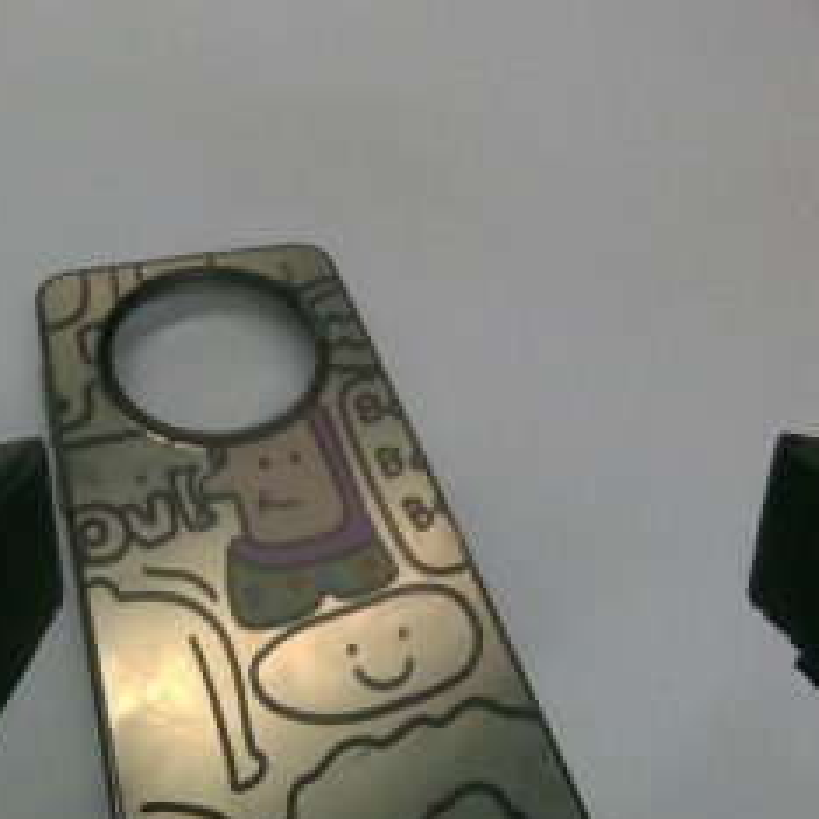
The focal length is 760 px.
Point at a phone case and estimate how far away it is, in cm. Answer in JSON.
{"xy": [320, 712], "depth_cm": 14.3}
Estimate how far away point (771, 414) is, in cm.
21.8
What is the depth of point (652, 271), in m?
0.248
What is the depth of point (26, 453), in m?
0.086
